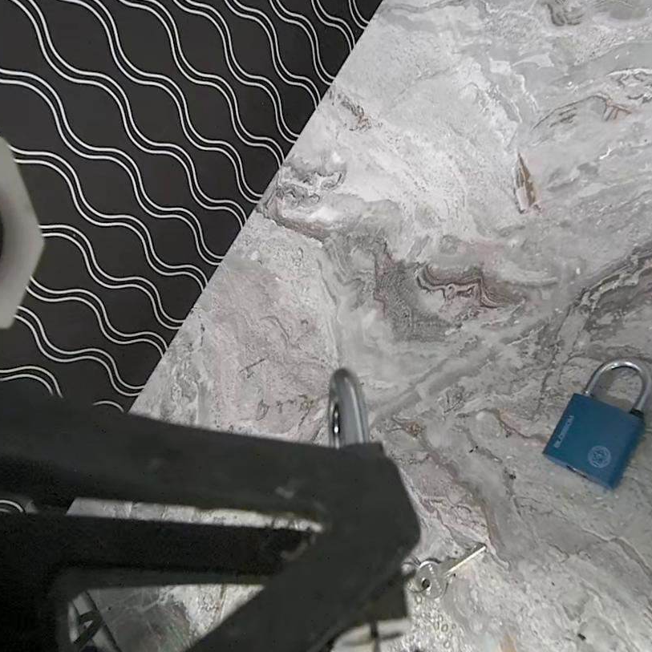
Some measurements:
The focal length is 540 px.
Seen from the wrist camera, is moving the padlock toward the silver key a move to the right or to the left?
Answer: left
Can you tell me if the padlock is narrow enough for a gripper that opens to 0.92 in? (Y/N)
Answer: N
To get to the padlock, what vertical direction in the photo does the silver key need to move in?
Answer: up
